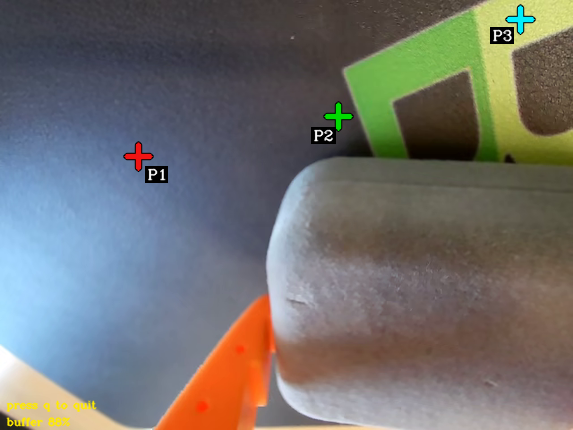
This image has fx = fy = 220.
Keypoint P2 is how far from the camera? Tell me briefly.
Approximately 10.4 centimetres.

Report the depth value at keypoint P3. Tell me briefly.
Approximately 7.9 centimetres.

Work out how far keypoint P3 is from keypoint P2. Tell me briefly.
Somewhere around 7.4 centimetres.

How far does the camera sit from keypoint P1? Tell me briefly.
12.7 centimetres or so.

